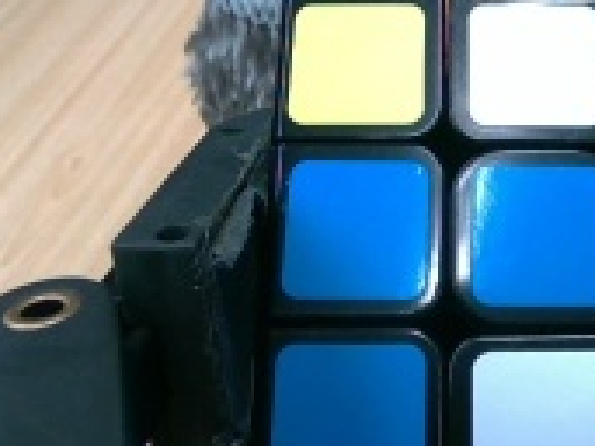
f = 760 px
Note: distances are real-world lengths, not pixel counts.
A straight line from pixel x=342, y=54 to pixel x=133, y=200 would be 282 mm long.
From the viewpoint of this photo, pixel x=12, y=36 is 522 mm away.
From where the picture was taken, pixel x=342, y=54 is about 93 mm away.
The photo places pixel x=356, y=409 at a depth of 79 mm.
